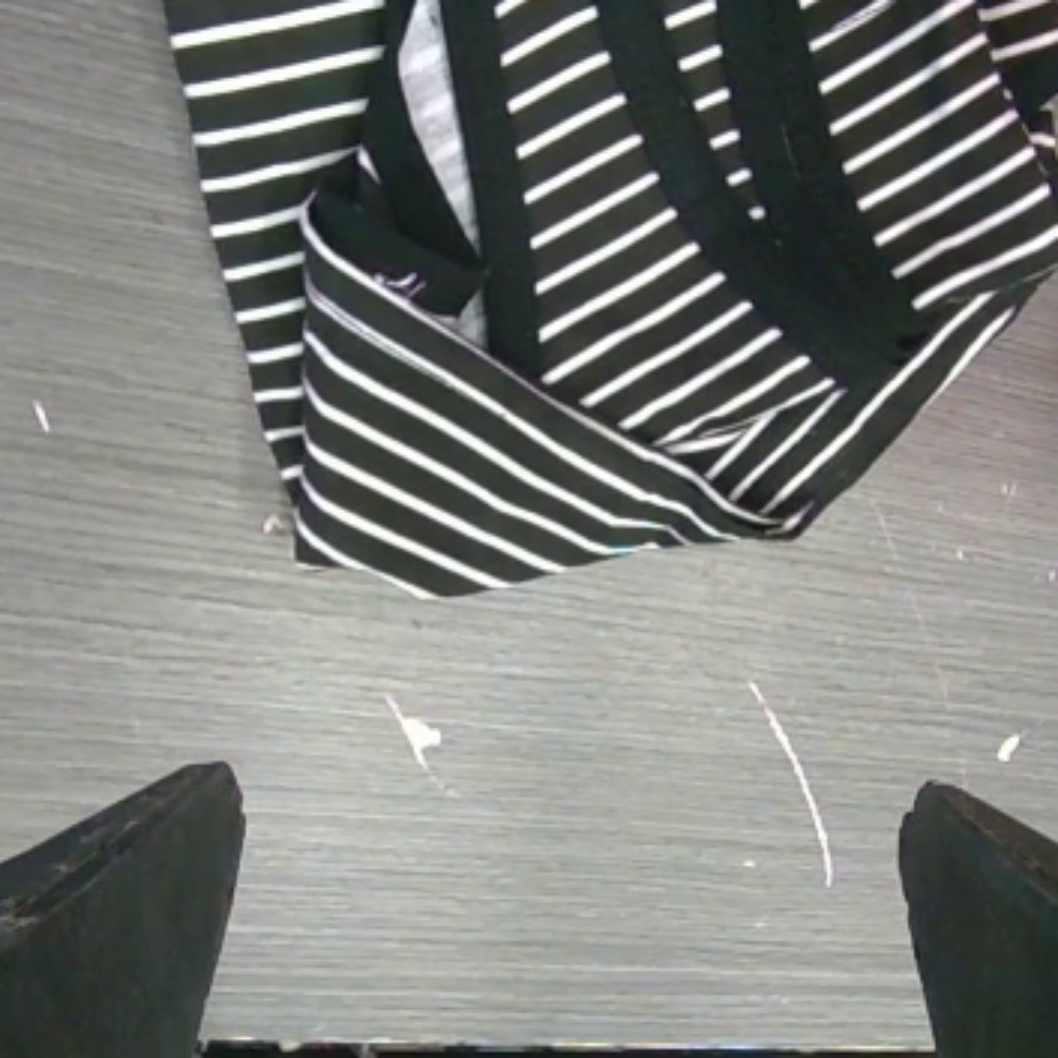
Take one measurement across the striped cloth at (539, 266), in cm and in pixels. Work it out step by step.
Real size ≈ 19.7 cm
Opposite edges: (223, 266), (1050, 266)
Apparent size = 1050 - 223 = 827 px
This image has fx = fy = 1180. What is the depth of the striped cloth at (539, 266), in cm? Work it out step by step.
Depth = focal length * real size / apparent size = 1180 * 19.7 / 827 = 28.1 cm
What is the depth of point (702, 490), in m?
0.29
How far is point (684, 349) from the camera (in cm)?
28.2
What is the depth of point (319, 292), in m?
0.24
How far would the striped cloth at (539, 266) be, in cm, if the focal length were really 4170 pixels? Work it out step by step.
Depth = focal length * real size / apparent size = 4170 * 19.7 / 827 = 99.3 cm
